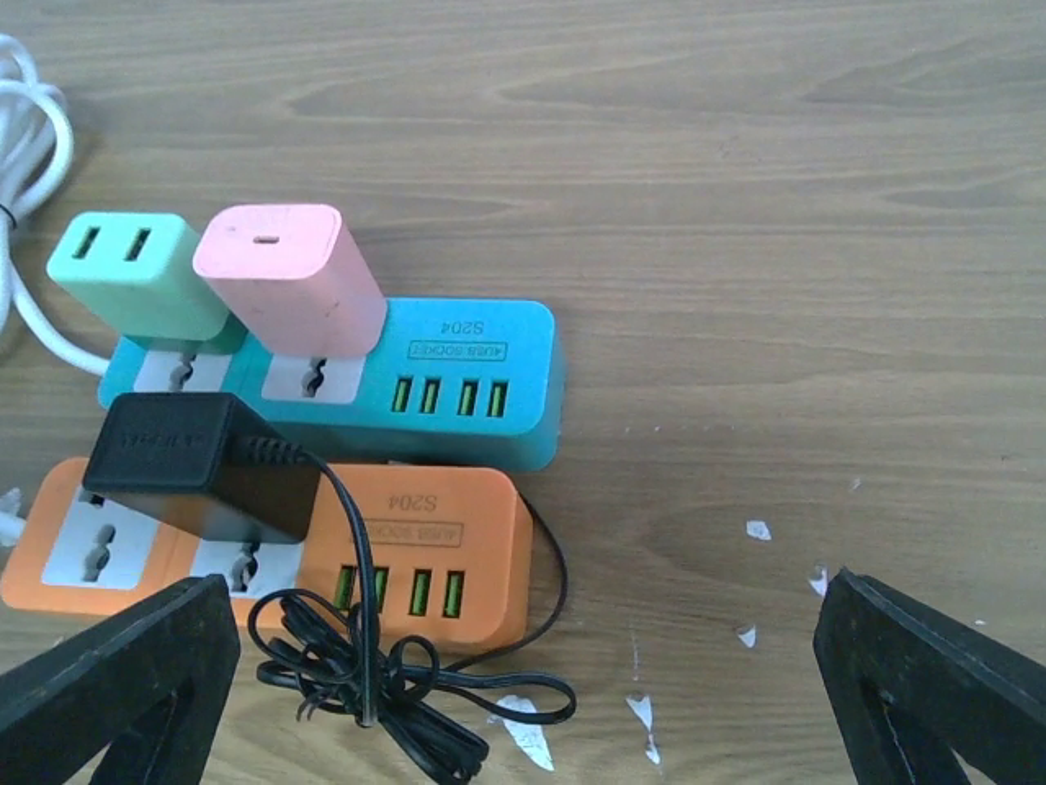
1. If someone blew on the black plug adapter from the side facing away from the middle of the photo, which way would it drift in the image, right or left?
right
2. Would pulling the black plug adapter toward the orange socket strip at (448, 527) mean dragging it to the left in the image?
no
